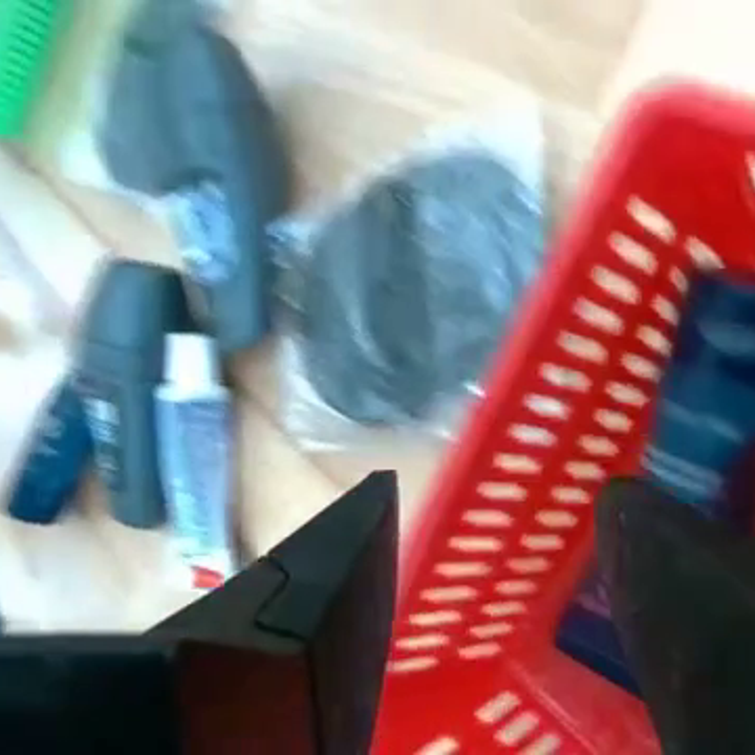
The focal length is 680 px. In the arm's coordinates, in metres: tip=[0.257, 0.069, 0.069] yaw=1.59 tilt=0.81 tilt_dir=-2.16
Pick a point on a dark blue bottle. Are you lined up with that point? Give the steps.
Dark blue bottle: pixel (716, 399)
Going straight down, the gripper lands at: (665, 476)
Error right in the picture ≈ 0.020 m
Error up in the picture ≈ 0.018 m
Picture right, in the arm's axes = (cos(yaw), sin(yaw)) = (cos(1.59), sin(1.59)) = (-0.019, 1.000)
Picture up, in the arm's axes = (-sin(yaw), cos(yaw)) = (-1.000, -0.019)
Move = error right · picture right + error up · picture up = 0.020 · (-0.019, 1.000) + 0.018 · (-1.000, -0.019) = (-0.018, 0.020) m
New position = tip + move = (0.257, 0.069) + (-0.018, 0.020) = (0.239, 0.089) m
Length of the move = √((-0.018)² + 0.020²) = 0.027 m
Lined up (within 0.02 m)? 0.027 ≥ 0.02, so no
